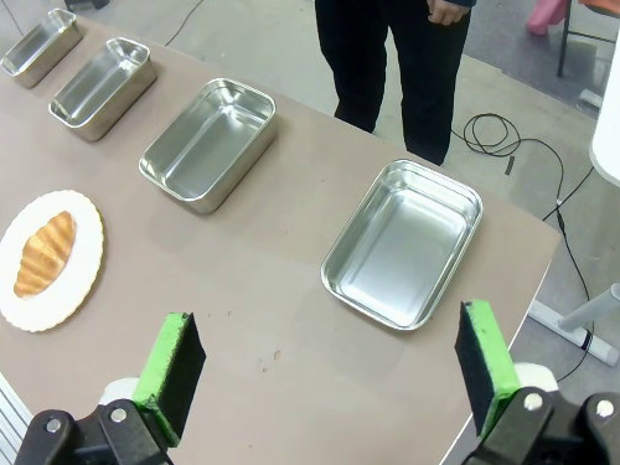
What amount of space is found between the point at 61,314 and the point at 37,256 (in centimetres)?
9.2

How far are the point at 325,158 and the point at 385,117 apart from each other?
120.4 cm

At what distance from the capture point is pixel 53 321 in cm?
54.1

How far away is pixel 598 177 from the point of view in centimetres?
143.4

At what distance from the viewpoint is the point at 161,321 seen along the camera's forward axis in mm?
534

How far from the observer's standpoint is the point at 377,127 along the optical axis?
66.77 inches

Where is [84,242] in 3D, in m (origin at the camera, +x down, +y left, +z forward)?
(0.015, 0.321, 0.585)

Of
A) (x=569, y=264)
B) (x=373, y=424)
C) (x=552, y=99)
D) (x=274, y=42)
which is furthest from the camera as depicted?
(x=274, y=42)

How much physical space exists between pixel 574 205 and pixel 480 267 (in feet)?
3.878

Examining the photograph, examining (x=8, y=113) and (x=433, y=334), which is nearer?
(x=433, y=334)

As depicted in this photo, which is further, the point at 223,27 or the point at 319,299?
the point at 223,27

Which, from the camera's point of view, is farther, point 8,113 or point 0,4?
point 0,4

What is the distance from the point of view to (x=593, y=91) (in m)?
1.594

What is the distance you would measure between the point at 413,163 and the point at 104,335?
448 millimetres

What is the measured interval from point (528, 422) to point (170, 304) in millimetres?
512

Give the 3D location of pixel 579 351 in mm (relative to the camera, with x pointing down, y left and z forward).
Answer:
(382, -852, 1207)

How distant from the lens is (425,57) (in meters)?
1.012

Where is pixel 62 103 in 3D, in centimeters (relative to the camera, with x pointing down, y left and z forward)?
(-22.6, 44.0, 69.0)

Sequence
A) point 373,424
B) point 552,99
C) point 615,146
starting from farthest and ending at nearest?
point 552,99 > point 615,146 > point 373,424

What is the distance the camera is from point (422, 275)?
512 mm

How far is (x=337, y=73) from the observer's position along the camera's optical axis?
1327mm

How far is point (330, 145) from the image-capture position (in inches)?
23.71

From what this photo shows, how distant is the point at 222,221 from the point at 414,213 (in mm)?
247
